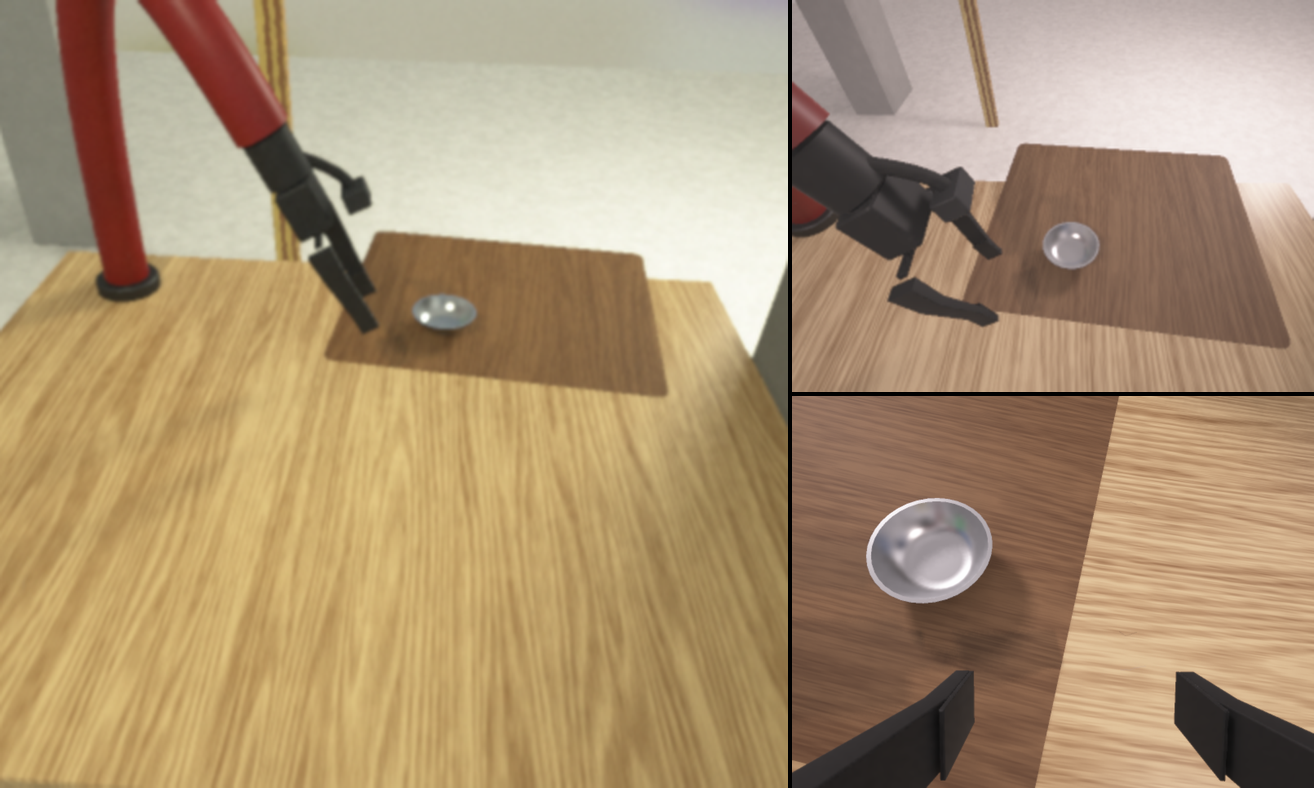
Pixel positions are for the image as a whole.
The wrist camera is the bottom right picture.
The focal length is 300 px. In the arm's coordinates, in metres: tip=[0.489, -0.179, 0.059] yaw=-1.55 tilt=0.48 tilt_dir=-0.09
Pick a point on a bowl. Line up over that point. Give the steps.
Bowl: pixel (929, 550)
Spot straight below the gripper: (1058, 705)
Offset right in the picture ≈ -0.100 m
Offset up in the picture ≈ 0.112 m
Picture right, in the arm's axes = (cos(yaw), sin(yaw)) = (cos(-1.55), sin(-1.55)) = (0.021, -1.000)
Picture up, in the arm's axes = (-sin(yaw), cos(yaw)) = (1.000, 0.021)
Move = offset right × picture right + offset up × picture up = -0.100 × (0.021, -1.000) + 0.112 × (1.000, 0.021) = (0.110, 0.102) m
New position = tip + move = (0.489, -0.179) + (0.110, 0.102) = (0.599, -0.077) m
Length of the move = √(0.110² + 0.102²) = 0.150 m
Lined up already (within 0.02 m)? 0.150 ≥ 0.02, so no
